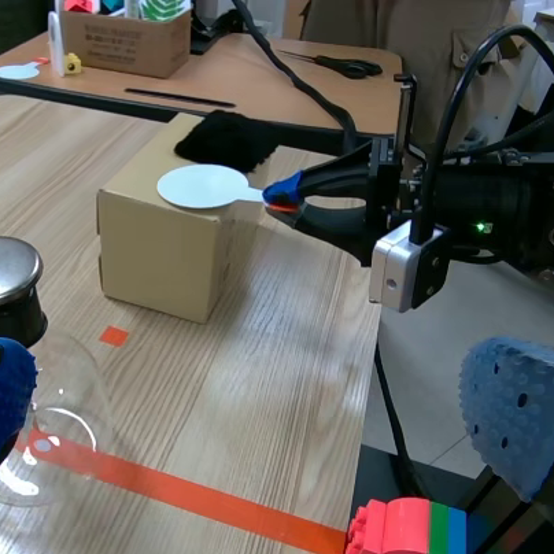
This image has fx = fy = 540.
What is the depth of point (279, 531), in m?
0.33
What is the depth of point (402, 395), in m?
1.40
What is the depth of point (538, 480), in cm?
8.6
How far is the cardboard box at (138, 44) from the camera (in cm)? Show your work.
True size ≈ 20.8 cm
Opposite edges: (64, 44), (189, 45)
Size in the image = √((189 - 64)² + (45 - 44)²) = 125 px
Depth = focal length × true size / size in the image = 540 × 20.8 / 125 = 89.9 cm
